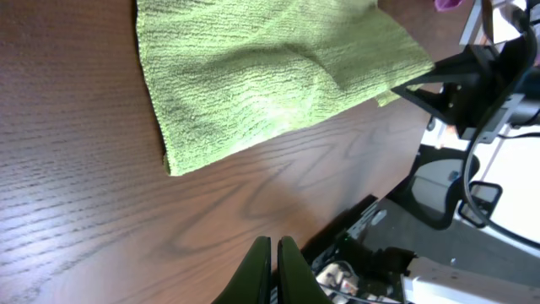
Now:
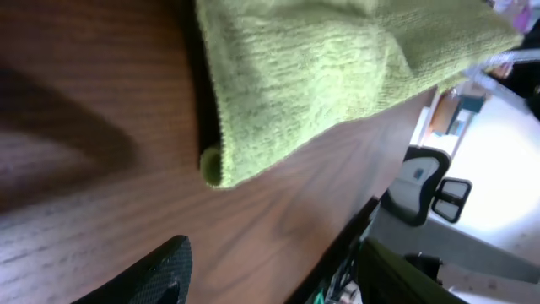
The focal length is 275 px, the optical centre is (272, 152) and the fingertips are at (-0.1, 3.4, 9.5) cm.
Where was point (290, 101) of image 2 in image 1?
[220, 122]
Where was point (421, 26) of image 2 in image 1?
[352, 57]
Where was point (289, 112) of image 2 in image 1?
[219, 129]
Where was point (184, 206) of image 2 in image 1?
[153, 187]
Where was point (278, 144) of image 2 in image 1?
[210, 150]
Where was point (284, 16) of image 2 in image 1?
[213, 69]
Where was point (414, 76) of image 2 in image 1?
[342, 97]
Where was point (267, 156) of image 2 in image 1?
[203, 157]
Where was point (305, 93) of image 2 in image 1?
[230, 116]
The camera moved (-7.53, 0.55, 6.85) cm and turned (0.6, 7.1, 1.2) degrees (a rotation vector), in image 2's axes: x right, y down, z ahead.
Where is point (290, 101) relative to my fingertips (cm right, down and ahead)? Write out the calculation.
Match in image 1: (220, 122)
Lens distortion: small
Corrected for the turn = (220, 122) rotated by (-0.6, -7.1, -1.2) degrees = (183, 125)
Parallax in x = 183 - 290 = -107 px
Pixels from centre = 183 - 272 = -89 px
Depth = (focal length * move right - pixels from centre * move ahead) / parallax = (275 * (-7.53) - (-89) * 6.85) / (-107) = (-2070.75 - (-609.65)) / (-107) = -1461.1 / (-107) = 13.7 cm
Right of the camera = (x - centre x) * depth / focal length = (290 - 272) * 13.7 / 275 = 0.9 cm
Down from the camera = (y - centre y) * depth / focal length = (101 - 152) * 13.7 / 275 = -2.5 cm
Offset = (right, down, depth) - fingertips = (0.9, -2.5, 13.7) - (-0.1, 3.4, 9.5) = (1.0, -5.9, 4.2) cm
Would closing now pinch that exact spot? no
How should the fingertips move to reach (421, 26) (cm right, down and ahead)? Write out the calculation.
Match in image 1: (352, 57)
Lens distortion: small
Corrected for the turn = (352, 57) rotated by (-0.6, -7.1, -1.2) degrees = (314, 61)
Parallax in x = 314 - 421 = -107 px
Pixels from centre = 314 - 272 = 42 px
Depth = (focal length * move right - pixels from centre * move ahead) / parallax = (275 * (-7.53) - 42 * 6.85) / (-107) = (-2070.75 - 287.7) / (-107) = -2358.45 / (-107) = 22.0 cm
Right of the camera ~ 12.1 cm
Down from the camera ~ -10.2 cm
Offset = (right, down, depth) - fingertips = (12.1, -10.2, 22.0) - (-0.1, 3.4, 9.5) = (12.2, -13.6, 12.5) cm
Would closing now pinch that exact spot? no
